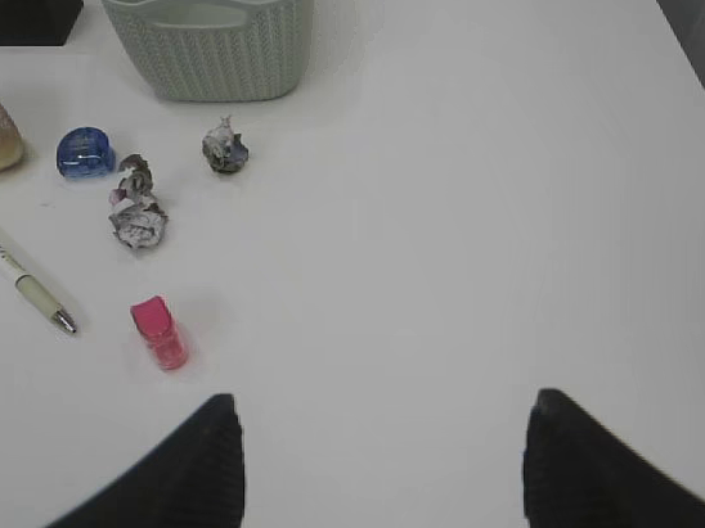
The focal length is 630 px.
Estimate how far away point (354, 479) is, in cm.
33.6
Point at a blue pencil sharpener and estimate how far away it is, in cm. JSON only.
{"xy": [86, 150], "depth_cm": 46.1}
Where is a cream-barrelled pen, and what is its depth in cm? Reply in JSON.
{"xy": [23, 283], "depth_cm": 39.6}
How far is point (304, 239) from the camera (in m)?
0.435
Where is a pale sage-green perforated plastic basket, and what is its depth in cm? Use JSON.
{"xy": [211, 46], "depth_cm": 46.7}
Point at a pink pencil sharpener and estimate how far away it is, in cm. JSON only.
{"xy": [160, 333], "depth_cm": 34.6}
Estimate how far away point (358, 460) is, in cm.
34.2
